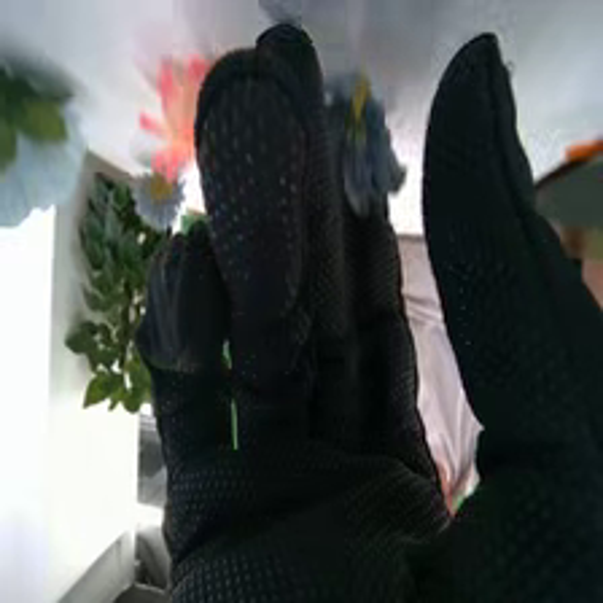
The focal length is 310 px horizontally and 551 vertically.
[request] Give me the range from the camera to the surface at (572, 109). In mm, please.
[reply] approx. 96 mm
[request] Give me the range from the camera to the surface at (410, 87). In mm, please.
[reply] approx. 97 mm
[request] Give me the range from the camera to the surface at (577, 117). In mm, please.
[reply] approx. 100 mm
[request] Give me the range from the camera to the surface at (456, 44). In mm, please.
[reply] approx. 82 mm
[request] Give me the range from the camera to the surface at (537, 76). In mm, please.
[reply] approx. 86 mm
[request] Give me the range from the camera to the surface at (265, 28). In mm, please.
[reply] approx. 85 mm
